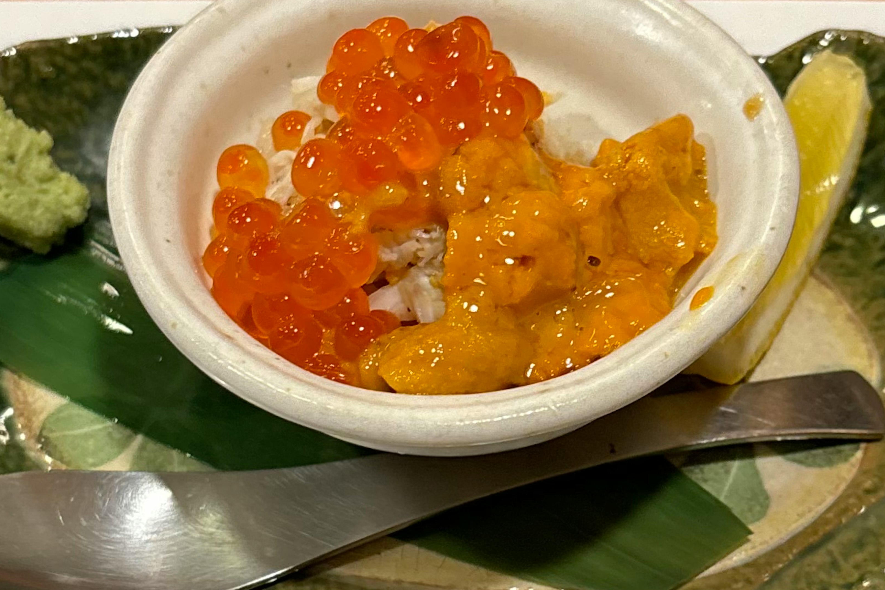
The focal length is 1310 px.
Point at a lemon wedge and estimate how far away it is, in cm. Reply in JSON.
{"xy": [816, 210], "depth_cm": 18.6}
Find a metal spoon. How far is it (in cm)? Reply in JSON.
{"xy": [307, 504], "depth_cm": 16.6}
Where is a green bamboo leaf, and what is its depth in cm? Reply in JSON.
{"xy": [229, 432], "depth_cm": 17.6}
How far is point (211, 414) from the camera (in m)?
0.178
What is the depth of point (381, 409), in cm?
14.3
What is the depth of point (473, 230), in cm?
14.8
